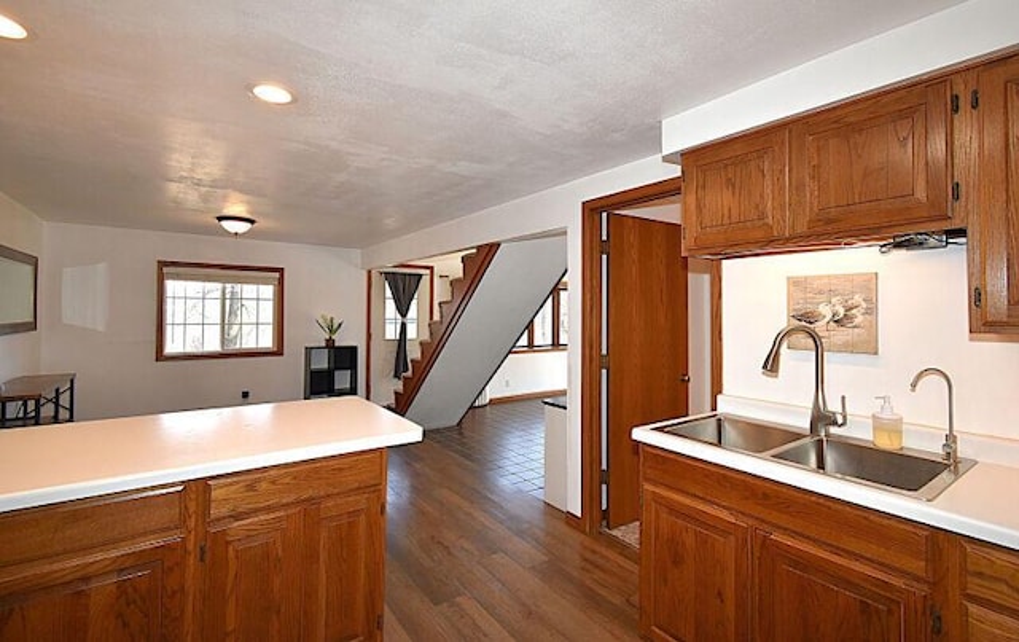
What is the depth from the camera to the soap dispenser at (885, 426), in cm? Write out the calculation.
Edge pixels: (887, 395), (887, 450)
Real size across the line of sight ≈ 19.9 cm
Apparent size = 450 − 395 = 55 px
Focal length ≈ 490 px
Distance from the camera = focal length × real size ÷ apparent size = 490 × 19.9 ÷ 55 = 177.3 cm
